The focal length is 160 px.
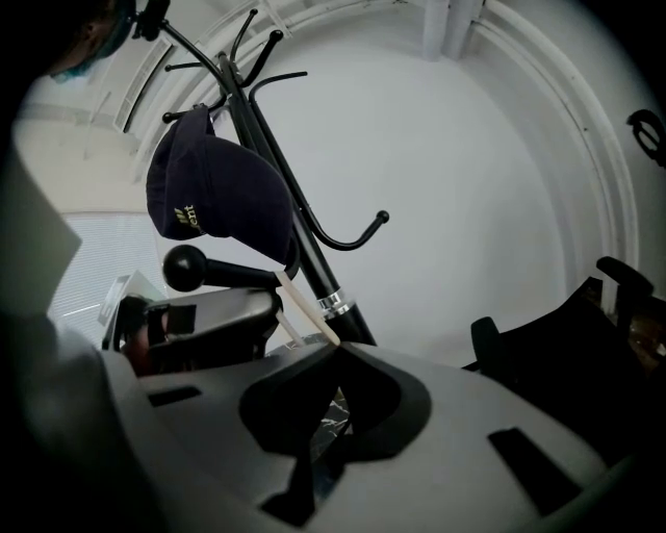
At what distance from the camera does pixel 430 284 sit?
0.680 metres

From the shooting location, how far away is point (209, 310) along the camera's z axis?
0.261 ft

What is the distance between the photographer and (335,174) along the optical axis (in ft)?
2.219

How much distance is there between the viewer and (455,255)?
2.147ft

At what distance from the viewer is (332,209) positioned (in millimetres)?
688

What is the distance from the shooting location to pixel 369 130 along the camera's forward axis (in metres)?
0.636

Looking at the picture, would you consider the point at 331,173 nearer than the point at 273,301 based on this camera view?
No

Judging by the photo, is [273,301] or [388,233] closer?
[273,301]

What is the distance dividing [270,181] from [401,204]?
67.5 centimetres

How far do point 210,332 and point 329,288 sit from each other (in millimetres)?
120

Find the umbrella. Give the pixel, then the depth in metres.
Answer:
(225, 204), 0.114 metres

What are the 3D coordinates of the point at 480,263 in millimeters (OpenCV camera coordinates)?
(737, 0, 638)

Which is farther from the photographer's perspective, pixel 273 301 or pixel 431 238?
pixel 431 238

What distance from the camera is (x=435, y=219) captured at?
645 mm

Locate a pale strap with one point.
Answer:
(301, 307)

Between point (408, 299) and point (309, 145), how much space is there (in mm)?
896

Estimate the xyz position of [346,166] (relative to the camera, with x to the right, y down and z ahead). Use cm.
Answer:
(4.6, -46.0, 66.8)

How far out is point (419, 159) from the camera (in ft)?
2.039
